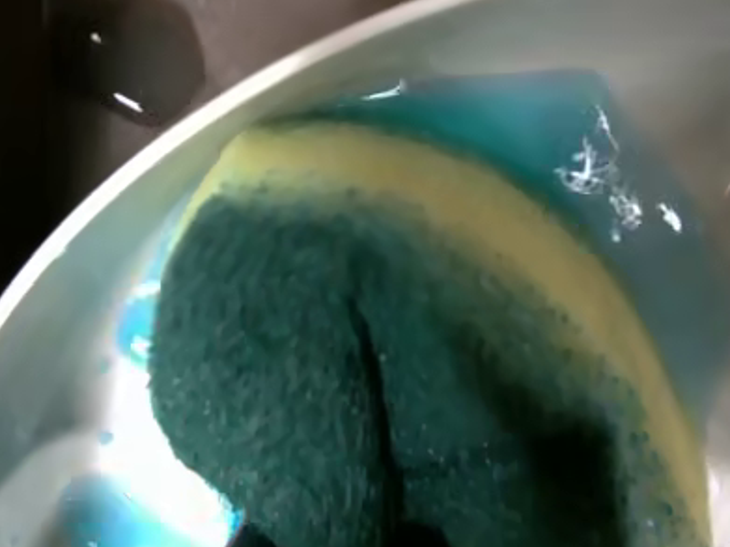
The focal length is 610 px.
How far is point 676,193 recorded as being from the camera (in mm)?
86

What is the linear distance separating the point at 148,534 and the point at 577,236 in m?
0.082

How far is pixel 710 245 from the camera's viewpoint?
90mm

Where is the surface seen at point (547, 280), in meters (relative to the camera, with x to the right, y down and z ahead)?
(0.023, 0.001, 0.077)

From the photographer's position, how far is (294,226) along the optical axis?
0.229 feet

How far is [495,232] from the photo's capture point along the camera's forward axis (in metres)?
0.076

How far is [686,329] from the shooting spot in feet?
0.306

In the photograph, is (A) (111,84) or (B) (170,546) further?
(B) (170,546)

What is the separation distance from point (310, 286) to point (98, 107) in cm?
3.3

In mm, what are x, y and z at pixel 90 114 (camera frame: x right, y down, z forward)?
(-33, -19, 71)

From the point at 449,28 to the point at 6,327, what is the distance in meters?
0.064

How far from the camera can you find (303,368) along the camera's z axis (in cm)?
7.3

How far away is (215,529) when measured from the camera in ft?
0.322

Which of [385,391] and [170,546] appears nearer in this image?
[385,391]

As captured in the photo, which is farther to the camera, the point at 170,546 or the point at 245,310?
the point at 170,546

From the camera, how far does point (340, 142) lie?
7.2cm

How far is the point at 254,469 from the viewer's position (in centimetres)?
7.5

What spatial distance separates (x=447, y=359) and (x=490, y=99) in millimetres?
33

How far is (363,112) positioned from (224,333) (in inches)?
1.26

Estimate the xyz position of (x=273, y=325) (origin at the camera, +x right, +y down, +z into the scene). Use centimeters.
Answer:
(-1.1, 0.6, 7.3)
